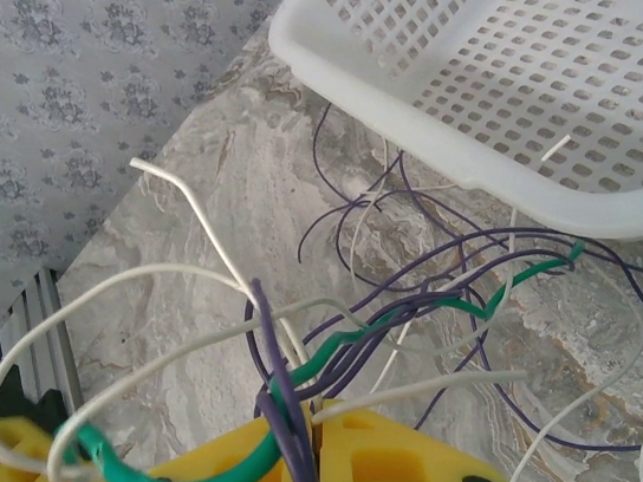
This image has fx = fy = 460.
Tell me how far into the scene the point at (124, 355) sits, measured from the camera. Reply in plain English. The point at (124, 355) has a depth from the camera of 413 mm.
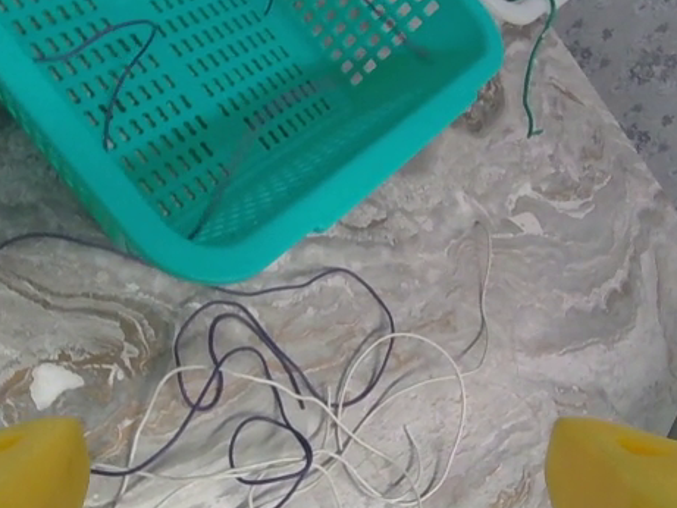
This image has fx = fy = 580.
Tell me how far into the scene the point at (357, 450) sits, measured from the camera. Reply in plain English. The point at (357, 450) has a depth from the camera of 318 mm.
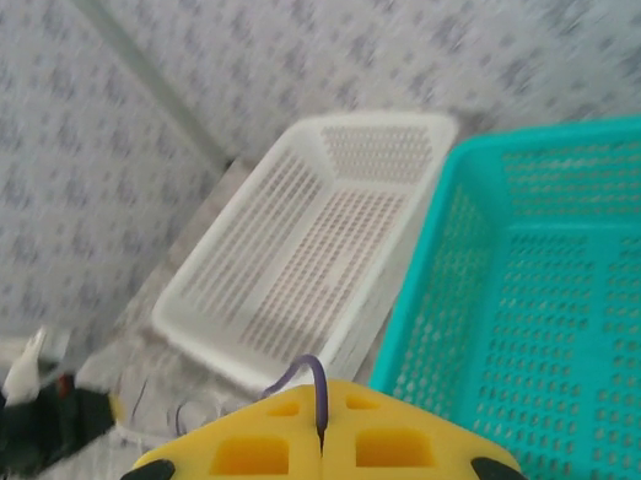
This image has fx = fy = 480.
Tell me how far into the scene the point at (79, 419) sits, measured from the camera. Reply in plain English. The point at (79, 419) has a depth from the camera of 443 mm.
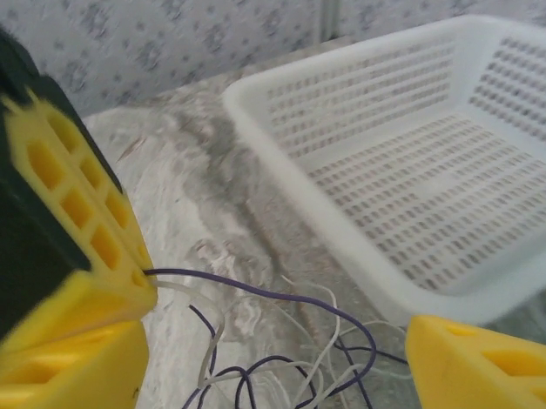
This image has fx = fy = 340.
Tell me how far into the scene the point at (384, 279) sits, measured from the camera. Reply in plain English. The point at (384, 279) has a depth from the camera of 163 mm.
